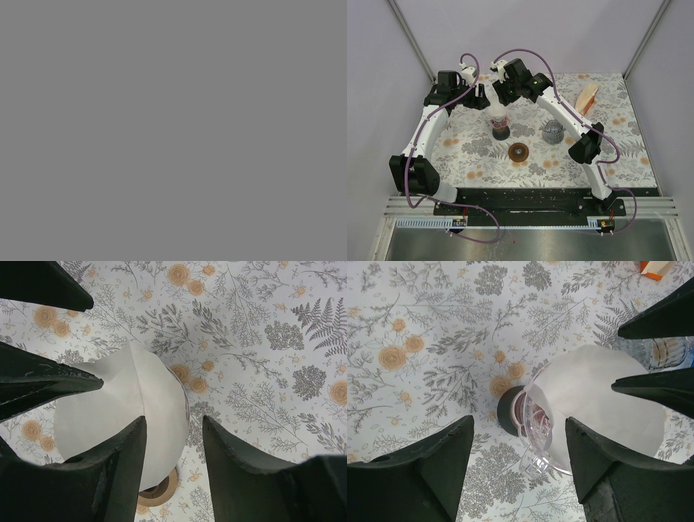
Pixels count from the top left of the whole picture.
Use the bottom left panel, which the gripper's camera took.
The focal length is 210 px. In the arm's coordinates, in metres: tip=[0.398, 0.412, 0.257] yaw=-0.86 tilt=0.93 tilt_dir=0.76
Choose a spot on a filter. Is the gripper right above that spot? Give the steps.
Filter: pixel (124, 408)
Going straight down, the gripper lands at: (175, 419)
Offset right in the picture ≈ -0.041 m
Offset up in the picture ≈ 0.009 m
Picture right, in the arm's axes = (cos(yaw), sin(yaw)) = (cos(-0.86), sin(-0.86)) = (0.652, -0.758)
Picture up, in the arm's axes = (-sin(yaw), cos(yaw)) = (0.758, 0.652)
Move = offset right × picture right + offset up × picture up = -0.041 × (0.652, -0.758) + 0.009 × (0.758, 0.652) = (-0.020, 0.037) m
Target = tip + move = (0.398, 0.412) + (-0.020, 0.037) = (0.378, 0.449) m
Distance to move = √((-0.020)² + 0.037²) = 0.042 m
Lined up (within 0.02 m)? 0.042 ≥ 0.02, so no
